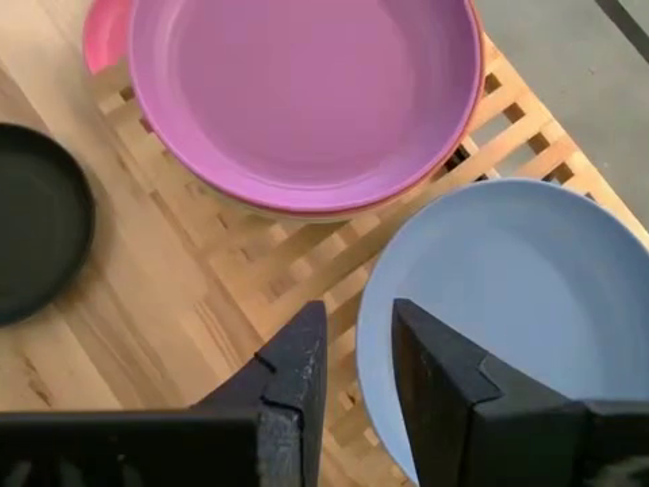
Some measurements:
Question: In this wrist camera shot, should the blue plate at (511, 257) be moved to the right or to the left to line up with the gripper?
Answer: left

Question: Is the purple plate at (307, 96) to the left of the parallel jaws? Return a boolean.
Answer: true

Question: With the blue plate at (511, 257) as the fixed target, is the purple plate at (307, 96) moved down or up in the image?
Answer: down

